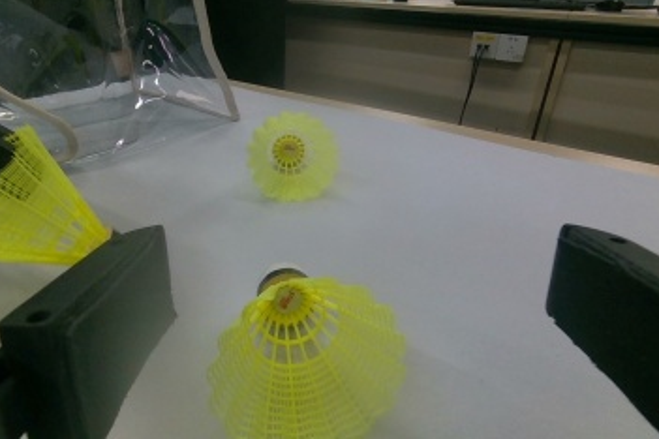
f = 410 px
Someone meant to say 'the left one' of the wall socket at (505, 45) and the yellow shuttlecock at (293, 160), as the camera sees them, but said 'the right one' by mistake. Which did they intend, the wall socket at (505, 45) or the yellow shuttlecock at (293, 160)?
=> the yellow shuttlecock
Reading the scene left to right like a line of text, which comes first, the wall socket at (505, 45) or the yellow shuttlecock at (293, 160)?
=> the yellow shuttlecock
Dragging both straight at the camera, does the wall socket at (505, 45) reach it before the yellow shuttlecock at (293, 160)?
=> no
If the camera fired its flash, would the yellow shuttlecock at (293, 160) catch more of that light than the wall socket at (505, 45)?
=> yes
